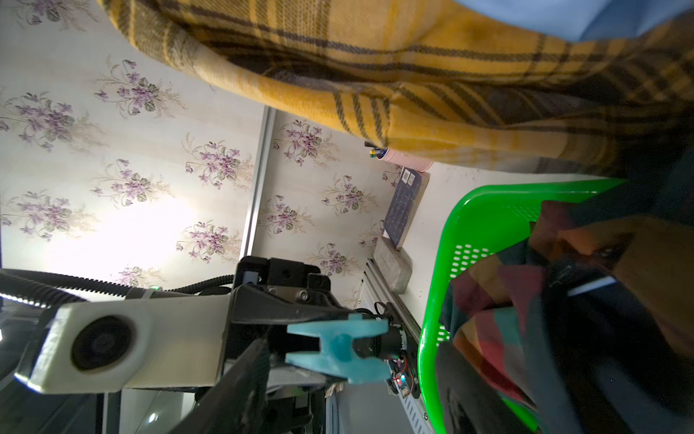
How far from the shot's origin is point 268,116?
0.631 m

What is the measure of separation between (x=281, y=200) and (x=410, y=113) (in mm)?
648

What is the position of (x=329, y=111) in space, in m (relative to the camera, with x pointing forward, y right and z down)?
(0.117, -0.009, -0.047)

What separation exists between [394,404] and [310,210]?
50.1 centimetres

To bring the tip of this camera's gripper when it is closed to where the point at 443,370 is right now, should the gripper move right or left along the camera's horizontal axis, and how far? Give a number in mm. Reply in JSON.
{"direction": "right", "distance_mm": 33}

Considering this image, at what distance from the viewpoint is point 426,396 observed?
0.994 ft

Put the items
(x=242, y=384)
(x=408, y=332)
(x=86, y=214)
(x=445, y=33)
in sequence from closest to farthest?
(x=242, y=384), (x=445, y=33), (x=408, y=332), (x=86, y=214)

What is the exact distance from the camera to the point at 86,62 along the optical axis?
54.1 cm

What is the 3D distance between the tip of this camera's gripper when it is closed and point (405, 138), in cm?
9.3

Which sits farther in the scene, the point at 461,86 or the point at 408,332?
the point at 408,332

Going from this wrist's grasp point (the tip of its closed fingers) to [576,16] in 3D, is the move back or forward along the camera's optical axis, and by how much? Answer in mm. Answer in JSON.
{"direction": "back", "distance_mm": 21}

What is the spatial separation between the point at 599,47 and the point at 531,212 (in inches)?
8.02

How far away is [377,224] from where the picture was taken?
2.627 feet

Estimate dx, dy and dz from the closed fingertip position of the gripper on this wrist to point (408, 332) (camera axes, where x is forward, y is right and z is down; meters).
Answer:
(0.412, 0.122, 0.177)

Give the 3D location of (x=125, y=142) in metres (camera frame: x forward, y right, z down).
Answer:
(0.595, -0.550, -0.168)

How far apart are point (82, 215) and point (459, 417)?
2.907 ft

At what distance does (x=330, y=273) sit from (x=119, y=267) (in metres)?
0.586

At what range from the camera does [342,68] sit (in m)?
0.121

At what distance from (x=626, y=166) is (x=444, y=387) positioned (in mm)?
144

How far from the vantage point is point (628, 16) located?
0.245 ft

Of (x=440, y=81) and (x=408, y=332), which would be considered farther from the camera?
(x=408, y=332)

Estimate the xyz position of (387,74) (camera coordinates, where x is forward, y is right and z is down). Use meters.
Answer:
(0.121, 0.019, -0.066)

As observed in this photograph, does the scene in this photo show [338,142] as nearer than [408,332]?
No

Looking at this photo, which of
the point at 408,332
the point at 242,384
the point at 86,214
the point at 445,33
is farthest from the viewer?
the point at 86,214

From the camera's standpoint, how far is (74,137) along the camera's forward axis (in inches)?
22.37

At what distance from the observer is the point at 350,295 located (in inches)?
33.31

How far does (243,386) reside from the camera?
0.074 meters
